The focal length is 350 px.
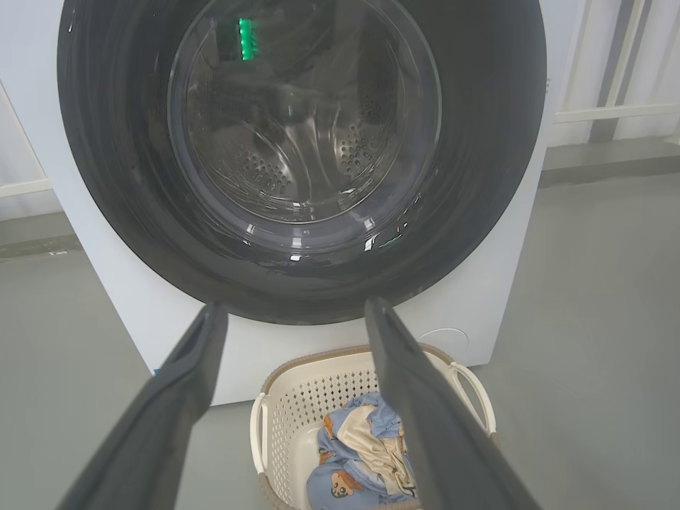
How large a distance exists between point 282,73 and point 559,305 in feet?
2.42

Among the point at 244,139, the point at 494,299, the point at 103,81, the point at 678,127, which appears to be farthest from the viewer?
the point at 678,127

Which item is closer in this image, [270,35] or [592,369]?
[270,35]

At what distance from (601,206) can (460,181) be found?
3.358 feet

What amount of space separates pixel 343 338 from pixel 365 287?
0.13m

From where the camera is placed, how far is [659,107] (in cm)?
130.1

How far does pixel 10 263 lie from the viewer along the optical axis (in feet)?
3.25

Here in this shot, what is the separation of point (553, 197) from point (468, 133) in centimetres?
104.5

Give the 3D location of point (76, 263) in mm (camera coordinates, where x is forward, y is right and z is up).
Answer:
(988, -805, -27)

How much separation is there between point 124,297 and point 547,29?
583mm

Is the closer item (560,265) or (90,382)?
(90,382)

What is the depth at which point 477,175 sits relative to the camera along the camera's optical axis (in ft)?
1.31

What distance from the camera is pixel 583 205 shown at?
3.847 feet

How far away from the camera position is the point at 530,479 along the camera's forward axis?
1.629ft

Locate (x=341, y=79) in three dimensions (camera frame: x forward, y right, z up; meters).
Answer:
(0.389, 0.001, 0.196)

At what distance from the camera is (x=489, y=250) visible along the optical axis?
50.4 cm

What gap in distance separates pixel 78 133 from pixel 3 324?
80.6 centimetres

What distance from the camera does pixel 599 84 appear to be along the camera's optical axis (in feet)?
4.24

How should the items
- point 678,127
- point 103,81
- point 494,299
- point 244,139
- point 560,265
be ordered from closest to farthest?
point 103,81 < point 244,139 < point 494,299 < point 560,265 < point 678,127

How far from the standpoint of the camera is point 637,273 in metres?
0.86

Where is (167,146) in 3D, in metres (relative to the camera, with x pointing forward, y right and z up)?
(0.356, -0.185, 0.116)

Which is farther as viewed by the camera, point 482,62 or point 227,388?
point 227,388

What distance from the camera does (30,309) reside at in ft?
2.69
